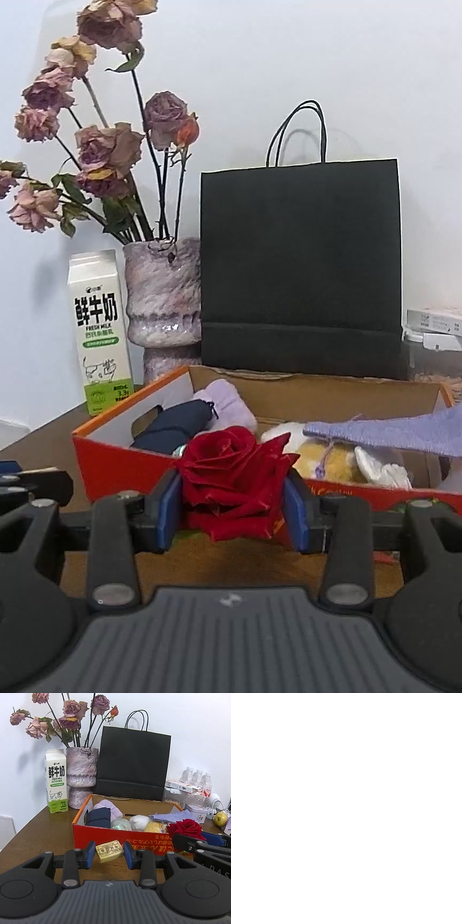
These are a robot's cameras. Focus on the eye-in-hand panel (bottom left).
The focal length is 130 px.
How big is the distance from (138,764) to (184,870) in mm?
435

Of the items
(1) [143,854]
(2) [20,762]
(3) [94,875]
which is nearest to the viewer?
(1) [143,854]

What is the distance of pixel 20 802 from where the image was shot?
621 mm

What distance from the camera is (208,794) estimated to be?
0.547 metres

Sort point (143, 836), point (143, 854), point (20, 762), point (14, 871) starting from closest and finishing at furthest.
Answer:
point (14, 871)
point (143, 854)
point (143, 836)
point (20, 762)

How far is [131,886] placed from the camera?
0.056m

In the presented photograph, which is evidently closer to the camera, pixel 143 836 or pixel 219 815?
pixel 143 836

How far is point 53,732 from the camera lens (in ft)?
1.208

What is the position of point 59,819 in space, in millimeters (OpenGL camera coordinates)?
(-190, -37, -420)

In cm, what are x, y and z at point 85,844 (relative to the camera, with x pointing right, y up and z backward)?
(-6.8, -8.2, -28.8)

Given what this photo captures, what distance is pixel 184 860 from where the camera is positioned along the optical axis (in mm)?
81

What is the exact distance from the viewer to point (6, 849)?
24.1cm

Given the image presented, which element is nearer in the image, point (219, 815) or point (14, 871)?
point (14, 871)

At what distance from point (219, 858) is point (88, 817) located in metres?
0.339

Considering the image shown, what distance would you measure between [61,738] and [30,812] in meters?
0.474

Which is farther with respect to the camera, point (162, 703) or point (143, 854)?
point (162, 703)

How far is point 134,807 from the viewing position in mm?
493

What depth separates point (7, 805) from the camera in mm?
629

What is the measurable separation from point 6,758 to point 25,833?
0.544 meters

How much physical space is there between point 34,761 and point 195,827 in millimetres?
690

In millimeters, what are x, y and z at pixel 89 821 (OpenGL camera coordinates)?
(-71, -36, -349)

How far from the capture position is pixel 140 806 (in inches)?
19.30

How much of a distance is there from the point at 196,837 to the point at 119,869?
170 millimetres
